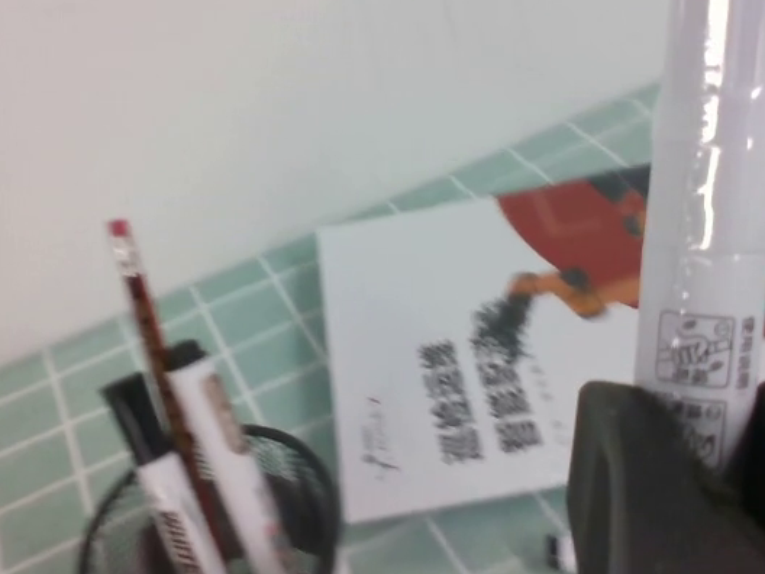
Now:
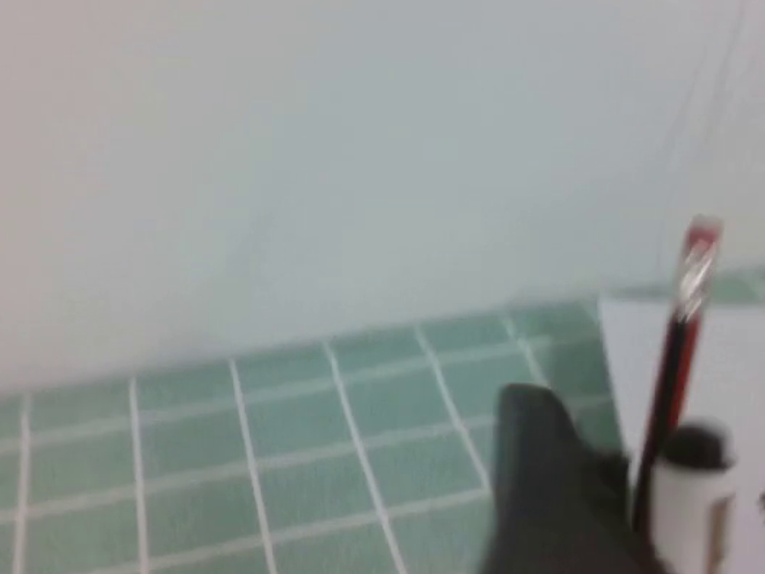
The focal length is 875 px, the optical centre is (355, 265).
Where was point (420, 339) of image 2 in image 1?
[194, 294]
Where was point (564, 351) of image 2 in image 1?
[305, 275]
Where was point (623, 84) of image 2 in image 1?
[283, 65]
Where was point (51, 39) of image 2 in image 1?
out of view
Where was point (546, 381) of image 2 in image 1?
[290, 303]
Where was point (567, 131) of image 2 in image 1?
[253, 109]
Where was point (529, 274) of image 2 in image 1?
[271, 221]
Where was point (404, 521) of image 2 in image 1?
hidden
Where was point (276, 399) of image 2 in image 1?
[84, 368]
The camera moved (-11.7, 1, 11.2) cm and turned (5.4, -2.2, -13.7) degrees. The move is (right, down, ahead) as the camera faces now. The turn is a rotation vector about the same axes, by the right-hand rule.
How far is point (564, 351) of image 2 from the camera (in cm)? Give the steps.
In image 1: (305, 275)
Lens distortion: small
With the camera's turn undone = (305, 275) rotated by (-5.4, 2.2, 13.7) degrees = (327, 349)
Disparity in x = 327 − 564 = -237 px
Pixels from centre = 327 − 355 = -28 px
Depth = (focal length × move right − pixels from centre × move ahead) ÷ disparity = (875 × (-11.7) − (-28) × 11.2) ÷ (-237) = (-10237.5 − (-313.6)) ÷ (-237) = -9923.9 ÷ (-237) = 41.9 cm
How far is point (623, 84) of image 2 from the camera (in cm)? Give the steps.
In image 1: (283, 65)
Lens distortion: small
With the camera's turn undone = (283, 65) rotated by (-5.4, 2.2, 13.7) degrees = (356, 143)
Disparity in x = 356 − 623 = -267 px
Pixels from centre = 356 − 355 = 1 px
Depth = (focal length × move right − pixels from centre × move ahead) ÷ disparity = (875 × (-11.7) − 1 × 11.2) ÷ (-267) = (-10237.5 − 11.2) ÷ (-267) = -10248.7 ÷ (-267) = 38.4 cm
